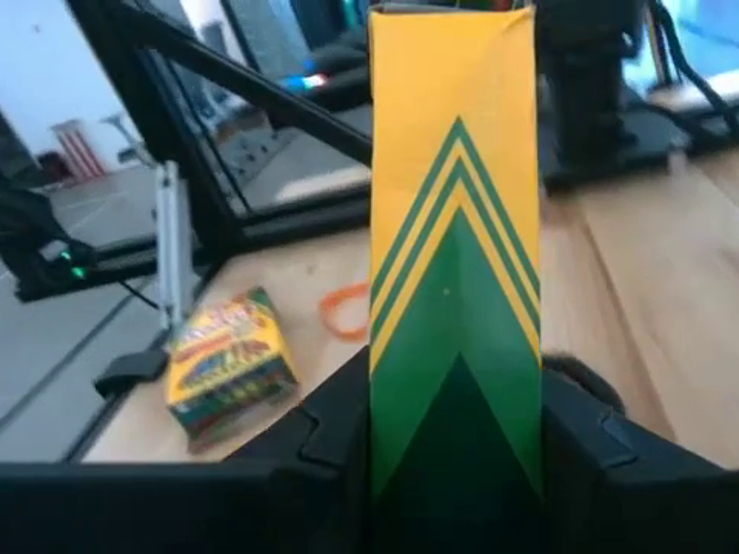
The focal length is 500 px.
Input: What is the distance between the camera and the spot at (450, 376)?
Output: The range from the camera to the spot at (450, 376) is 7.3 centimeters.
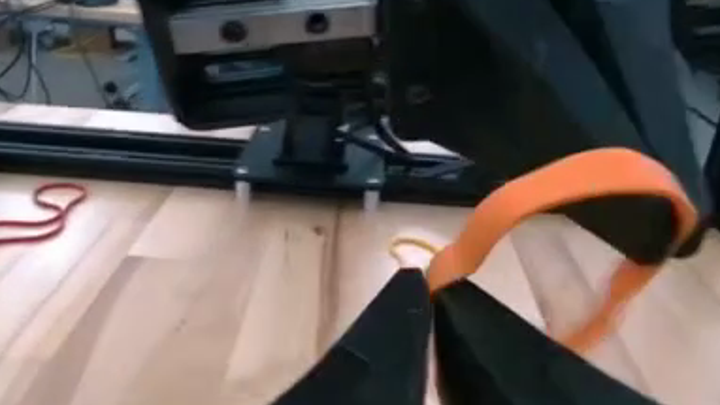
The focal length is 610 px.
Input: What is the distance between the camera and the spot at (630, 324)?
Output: The range from the camera to the spot at (630, 324) is 38.7 centimeters.
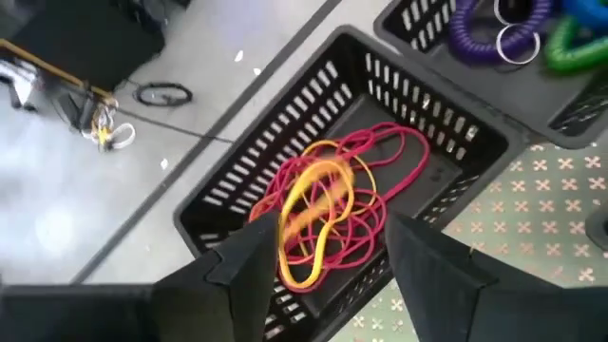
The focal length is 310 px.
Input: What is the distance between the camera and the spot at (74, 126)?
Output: The range from the camera to the spot at (74, 126) is 205.1 centimeters.
